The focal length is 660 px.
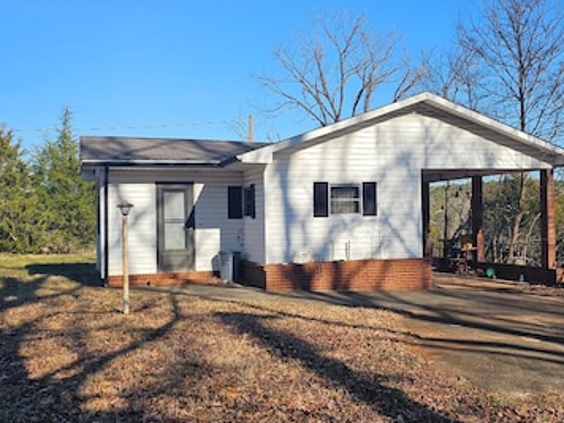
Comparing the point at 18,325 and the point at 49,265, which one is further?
the point at 49,265

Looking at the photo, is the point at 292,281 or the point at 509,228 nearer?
the point at 292,281

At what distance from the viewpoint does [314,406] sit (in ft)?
20.9

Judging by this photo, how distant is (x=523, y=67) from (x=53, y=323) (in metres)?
18.2

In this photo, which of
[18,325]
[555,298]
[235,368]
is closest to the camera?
[235,368]

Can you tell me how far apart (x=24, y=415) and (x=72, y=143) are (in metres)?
31.5

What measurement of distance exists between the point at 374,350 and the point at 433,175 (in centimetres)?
1211

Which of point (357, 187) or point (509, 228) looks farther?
point (509, 228)

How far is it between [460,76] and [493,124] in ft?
42.5

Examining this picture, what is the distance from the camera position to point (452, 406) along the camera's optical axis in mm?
6406

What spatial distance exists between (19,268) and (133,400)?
54.7ft

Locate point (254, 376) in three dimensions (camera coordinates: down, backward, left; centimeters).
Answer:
(185, -742, 30)

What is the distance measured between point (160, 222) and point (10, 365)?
8283mm

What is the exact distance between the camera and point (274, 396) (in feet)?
21.8

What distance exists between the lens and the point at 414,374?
7.59 metres

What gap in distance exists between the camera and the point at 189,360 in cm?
816

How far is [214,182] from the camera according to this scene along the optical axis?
663 inches

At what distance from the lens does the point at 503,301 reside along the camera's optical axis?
13.8 metres

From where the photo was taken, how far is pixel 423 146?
52.2ft

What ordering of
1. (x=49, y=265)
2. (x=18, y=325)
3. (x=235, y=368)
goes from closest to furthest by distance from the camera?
(x=235, y=368), (x=18, y=325), (x=49, y=265)

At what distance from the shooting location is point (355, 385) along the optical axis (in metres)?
7.10

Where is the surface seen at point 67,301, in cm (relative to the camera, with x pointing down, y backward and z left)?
(174, -1303, 411)

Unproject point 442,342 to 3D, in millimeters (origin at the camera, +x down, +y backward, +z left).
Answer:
(1918, -9494, -2346)
